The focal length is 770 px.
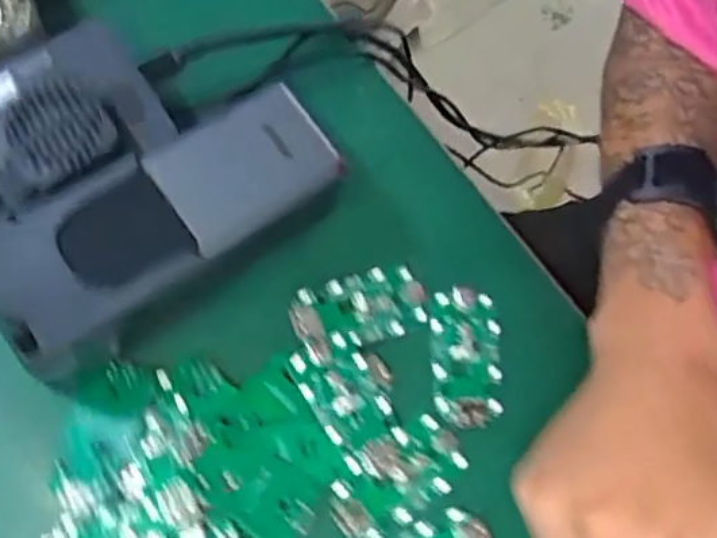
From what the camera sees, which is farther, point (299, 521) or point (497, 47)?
point (497, 47)

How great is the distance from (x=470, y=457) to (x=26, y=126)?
241 millimetres

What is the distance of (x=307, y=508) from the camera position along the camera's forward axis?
0.333 meters

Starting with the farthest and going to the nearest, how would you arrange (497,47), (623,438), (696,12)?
(497,47), (696,12), (623,438)

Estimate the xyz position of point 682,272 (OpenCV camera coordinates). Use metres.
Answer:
(0.132, 0.001, 0.314)

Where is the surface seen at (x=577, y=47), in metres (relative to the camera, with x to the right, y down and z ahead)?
(0.334, -0.337, 1.178)

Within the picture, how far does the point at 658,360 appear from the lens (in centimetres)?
30.3

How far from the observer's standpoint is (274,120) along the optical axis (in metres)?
0.335

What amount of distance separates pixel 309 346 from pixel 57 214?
0.395 ft

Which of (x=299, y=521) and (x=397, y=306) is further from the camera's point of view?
(x=397, y=306)

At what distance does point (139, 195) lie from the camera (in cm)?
31.8

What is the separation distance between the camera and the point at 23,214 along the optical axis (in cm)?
31.3

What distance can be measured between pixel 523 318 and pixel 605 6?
0.973 metres

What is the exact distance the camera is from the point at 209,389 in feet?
1.132

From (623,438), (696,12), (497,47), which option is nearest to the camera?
(623,438)

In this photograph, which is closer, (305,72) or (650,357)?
(650,357)

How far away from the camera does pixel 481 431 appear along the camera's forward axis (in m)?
0.354

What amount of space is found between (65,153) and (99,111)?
2.3 cm

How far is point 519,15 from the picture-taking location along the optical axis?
1247 mm

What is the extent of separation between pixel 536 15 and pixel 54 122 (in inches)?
42.31

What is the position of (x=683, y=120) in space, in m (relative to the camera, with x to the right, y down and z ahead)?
(0.153, -0.070, 0.364)

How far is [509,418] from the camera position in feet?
1.170

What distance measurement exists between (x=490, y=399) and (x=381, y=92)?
0.169 m
